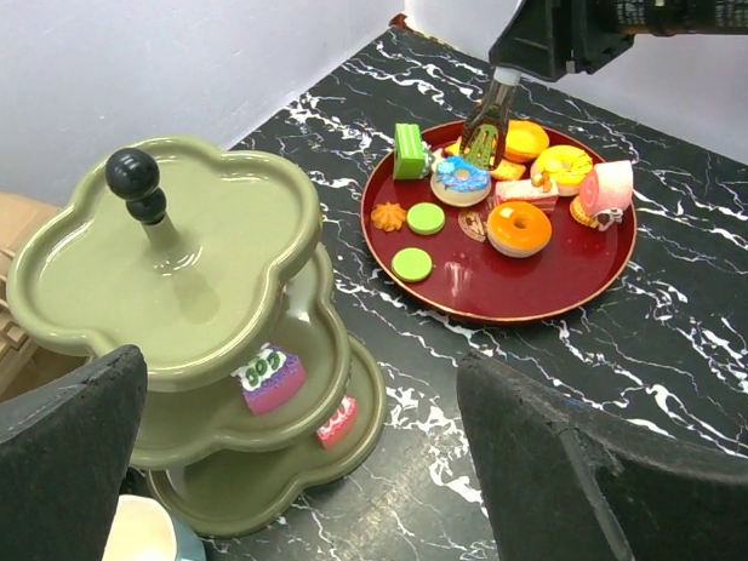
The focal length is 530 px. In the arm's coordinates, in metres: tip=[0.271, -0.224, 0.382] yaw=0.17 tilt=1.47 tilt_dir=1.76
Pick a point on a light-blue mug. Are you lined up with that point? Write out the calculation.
Light-blue mug: at (155, 549)
Going straight down, the gripper lands at: (353, 549)
Error right in the picture ≈ -0.136 m
Error up in the picture ≈ -0.014 m
Picture right, in the arm's axes = (cos(yaw), sin(yaw)) = (cos(0.17), sin(0.17)) = (0.986, 0.169)
Picture up, in the arm's axes = (-sin(yaw), cos(yaw)) = (-0.169, 0.986)
Move = error right × picture right + error up × picture up = -0.136 × (0.986, 0.169) + (-0.014) × (-0.169, 0.986) = (-0.132, -0.037) m
Target = tip + move = (0.271, -0.224) + (-0.132, -0.037) = (0.139, -0.261) m
Distance to move = √((-0.132)² + (-0.037)²) = 0.137 m
Lined up (within 0.02 m)? 0.137 ≥ 0.02, so no
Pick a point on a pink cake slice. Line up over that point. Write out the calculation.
Pink cake slice: at (273, 377)
Going straight down, the gripper lands at: (353, 549)
Error right in the picture ≈ -0.045 m
Error up in the picture ≈ 0.090 m
Picture right, in the arm's axes = (cos(yaw), sin(yaw)) = (cos(0.17), sin(0.17)) = (0.986, 0.169)
Picture up, in the arm's axes = (-sin(yaw), cos(yaw)) = (-0.169, 0.986)
Move = error right × picture right + error up × picture up = -0.045 × (0.986, 0.169) + 0.090 × (-0.169, 0.986) = (-0.060, 0.081) m
Target = tip + move = (0.271, -0.224) + (-0.060, 0.081) = (0.211, -0.143) m
Distance to move = √((-0.060)² + 0.081²) = 0.101 m
Already lined up (within 0.02 m)? 0.101 ≥ 0.02, so no
